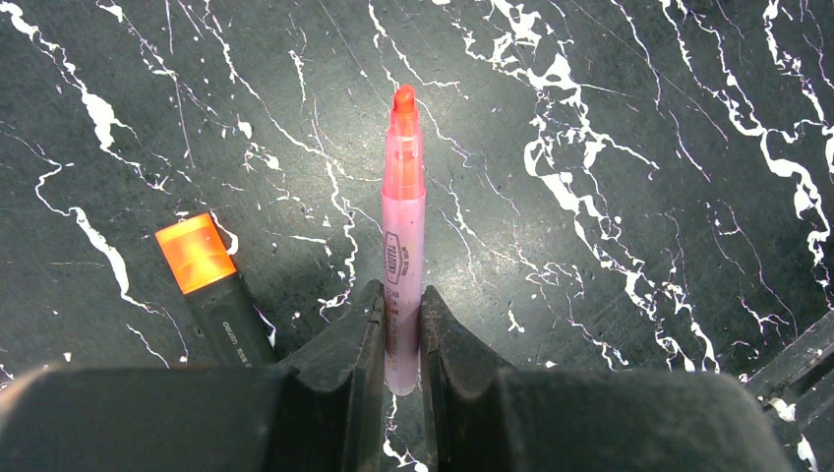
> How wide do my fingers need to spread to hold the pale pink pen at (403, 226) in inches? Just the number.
0.4
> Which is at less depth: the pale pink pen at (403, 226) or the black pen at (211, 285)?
pale pink pen
